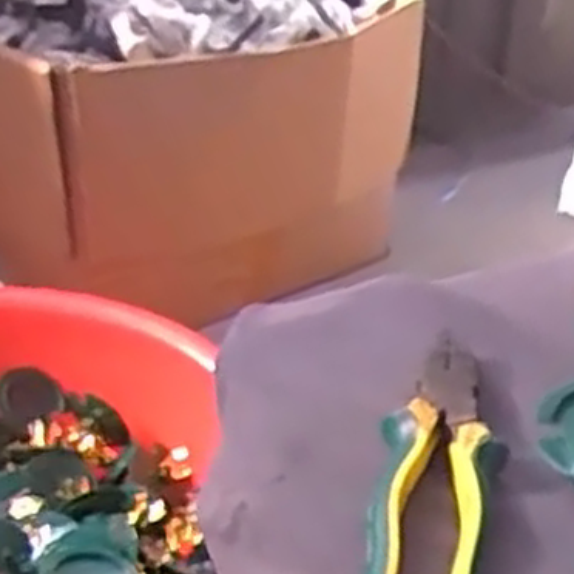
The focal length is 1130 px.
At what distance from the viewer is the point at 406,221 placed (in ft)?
5.55

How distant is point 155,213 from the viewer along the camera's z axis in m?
1.26

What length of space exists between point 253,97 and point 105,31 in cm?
16.3

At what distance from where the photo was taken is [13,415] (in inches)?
44.18

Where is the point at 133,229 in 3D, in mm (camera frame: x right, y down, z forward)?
(-169, -63, 1264)

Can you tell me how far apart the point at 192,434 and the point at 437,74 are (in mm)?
717

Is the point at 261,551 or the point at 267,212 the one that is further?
the point at 267,212

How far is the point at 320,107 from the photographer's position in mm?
1224

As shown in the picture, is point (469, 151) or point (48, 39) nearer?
point (48, 39)

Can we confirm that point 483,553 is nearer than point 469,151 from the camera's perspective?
Yes

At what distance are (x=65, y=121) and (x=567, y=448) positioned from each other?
29.48 inches

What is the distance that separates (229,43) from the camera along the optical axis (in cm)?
119.6

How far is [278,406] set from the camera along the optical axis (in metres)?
0.58

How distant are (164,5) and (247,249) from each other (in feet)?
0.95

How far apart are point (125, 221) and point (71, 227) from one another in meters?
0.06

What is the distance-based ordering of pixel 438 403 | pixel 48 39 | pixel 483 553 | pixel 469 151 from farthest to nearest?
pixel 469 151 > pixel 48 39 > pixel 438 403 > pixel 483 553

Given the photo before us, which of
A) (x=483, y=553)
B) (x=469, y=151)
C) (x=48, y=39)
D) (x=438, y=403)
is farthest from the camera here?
(x=469, y=151)

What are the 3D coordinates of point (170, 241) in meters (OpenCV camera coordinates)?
(-0.130, -0.050, 1.283)

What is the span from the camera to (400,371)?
0.58 meters

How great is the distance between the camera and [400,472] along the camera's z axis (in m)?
0.51

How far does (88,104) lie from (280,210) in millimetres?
258

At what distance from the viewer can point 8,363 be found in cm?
111.1

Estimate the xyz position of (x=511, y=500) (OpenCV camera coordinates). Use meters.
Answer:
(0.106, 0.101, 0.522)
